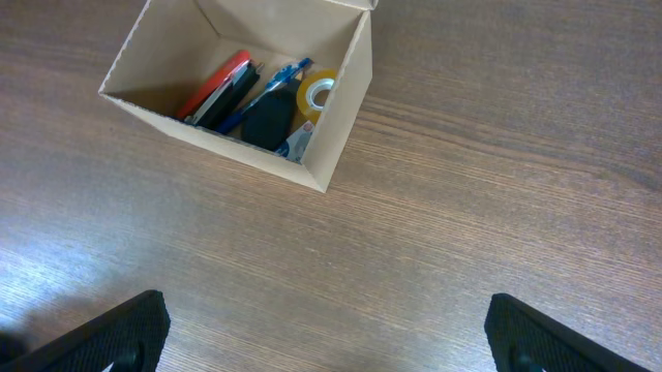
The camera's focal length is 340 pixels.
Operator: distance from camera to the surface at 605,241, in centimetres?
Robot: 29.0
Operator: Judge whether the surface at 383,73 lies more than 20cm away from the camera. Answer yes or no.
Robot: Yes.
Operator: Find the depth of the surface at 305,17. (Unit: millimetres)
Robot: 296
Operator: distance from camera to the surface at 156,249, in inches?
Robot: 13.7
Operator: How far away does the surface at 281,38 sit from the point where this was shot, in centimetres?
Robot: 34.7
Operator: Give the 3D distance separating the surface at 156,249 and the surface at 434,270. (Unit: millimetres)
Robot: 280
